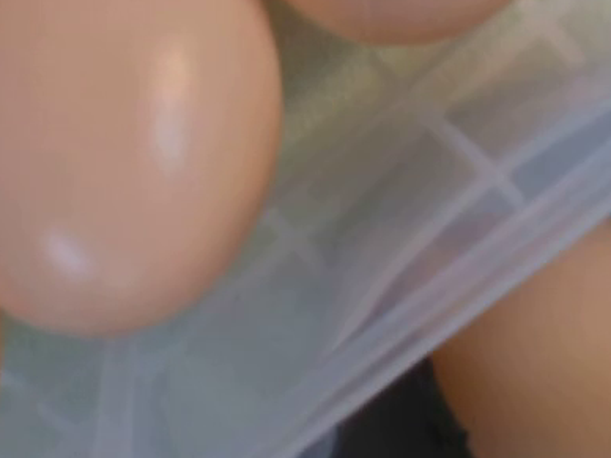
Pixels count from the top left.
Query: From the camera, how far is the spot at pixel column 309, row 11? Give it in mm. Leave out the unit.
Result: 108
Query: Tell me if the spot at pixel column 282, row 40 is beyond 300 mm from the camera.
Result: no
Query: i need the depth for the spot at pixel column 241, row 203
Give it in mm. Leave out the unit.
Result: 107
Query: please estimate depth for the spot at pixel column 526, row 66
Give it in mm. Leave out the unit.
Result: 139
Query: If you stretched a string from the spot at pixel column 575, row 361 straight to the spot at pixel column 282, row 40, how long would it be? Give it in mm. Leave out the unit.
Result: 60
